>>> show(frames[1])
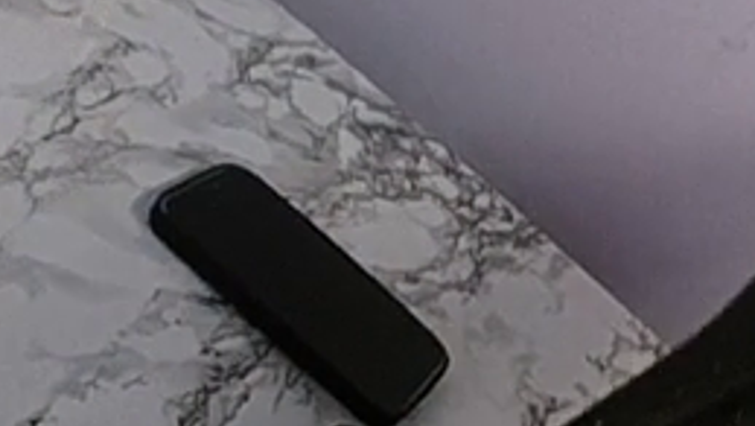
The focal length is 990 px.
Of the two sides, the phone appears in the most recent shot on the left.
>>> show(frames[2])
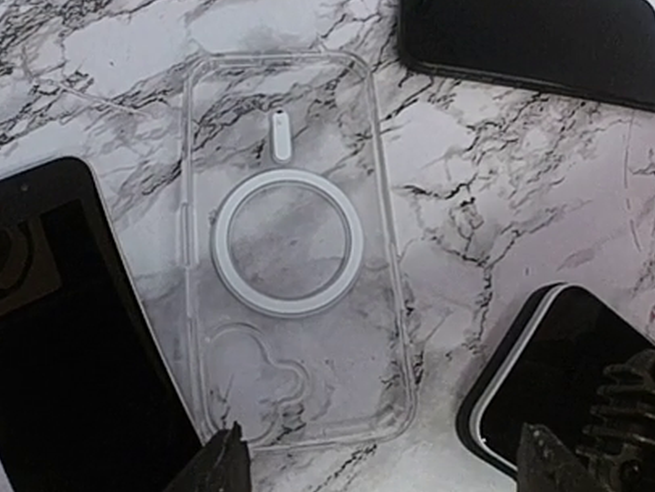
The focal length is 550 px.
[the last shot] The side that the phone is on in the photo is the right.
